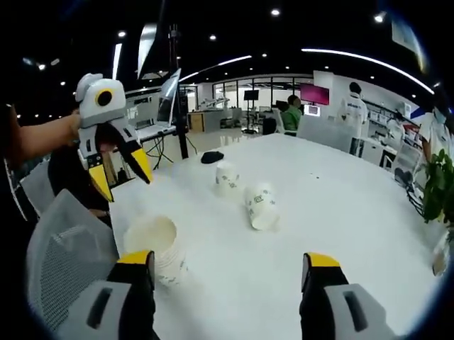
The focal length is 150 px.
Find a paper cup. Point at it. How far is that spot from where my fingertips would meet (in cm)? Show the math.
Where the fingertips would meet: at (240, 243), depth ≈ 12.8 cm
Paper cup: at (228, 185), depth ≈ 36.5 cm
Ahead = object depth - fingertip depth = 36.5 - 12.8 = 23.7 cm
Right of the fingertips ≈ -1.1 cm
Down from the fingertips ≈ -4.7 cm
Total distance = √(ahead² + right² + down²) = √(23.7² + (-1.1)² + (-4.7)²) = 24.2 cm
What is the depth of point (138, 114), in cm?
445.9
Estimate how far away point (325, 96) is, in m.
2.019
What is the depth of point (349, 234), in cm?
24.3
